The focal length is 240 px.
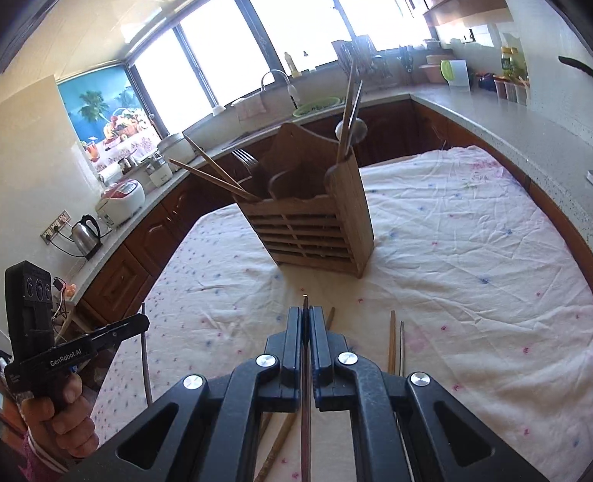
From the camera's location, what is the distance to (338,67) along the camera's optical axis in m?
1.32

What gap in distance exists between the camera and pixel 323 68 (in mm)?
1351

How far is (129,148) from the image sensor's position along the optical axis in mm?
1638

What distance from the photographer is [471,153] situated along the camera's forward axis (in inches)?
15.16

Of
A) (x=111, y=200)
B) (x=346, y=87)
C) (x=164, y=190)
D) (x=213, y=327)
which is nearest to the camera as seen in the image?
(x=213, y=327)

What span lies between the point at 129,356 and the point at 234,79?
2.12 m

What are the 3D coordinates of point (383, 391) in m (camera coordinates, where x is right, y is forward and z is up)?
(0.027, 0.058, -0.046)

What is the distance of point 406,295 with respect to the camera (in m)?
0.23

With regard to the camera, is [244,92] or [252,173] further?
[244,92]

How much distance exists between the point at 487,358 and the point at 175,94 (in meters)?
2.63

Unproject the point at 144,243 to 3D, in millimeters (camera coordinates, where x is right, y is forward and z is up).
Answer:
(-816, 1088, -4)

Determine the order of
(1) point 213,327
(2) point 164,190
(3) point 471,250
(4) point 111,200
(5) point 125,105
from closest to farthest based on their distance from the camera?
(3) point 471,250 < (1) point 213,327 < (4) point 111,200 < (2) point 164,190 < (5) point 125,105

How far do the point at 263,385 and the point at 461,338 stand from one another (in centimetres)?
19.9

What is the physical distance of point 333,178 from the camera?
0.22 metres

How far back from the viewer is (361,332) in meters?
0.22

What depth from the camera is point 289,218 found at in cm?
27.5

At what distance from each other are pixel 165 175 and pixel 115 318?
3.464 ft

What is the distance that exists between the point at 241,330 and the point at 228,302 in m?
0.07

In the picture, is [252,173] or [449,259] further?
[252,173]

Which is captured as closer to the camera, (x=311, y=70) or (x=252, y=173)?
(x=252, y=173)

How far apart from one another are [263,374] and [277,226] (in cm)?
23.6

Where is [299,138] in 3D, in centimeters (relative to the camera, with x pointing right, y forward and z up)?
(0.3, 26.6, 12.3)

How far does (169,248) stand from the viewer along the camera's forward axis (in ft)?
4.07
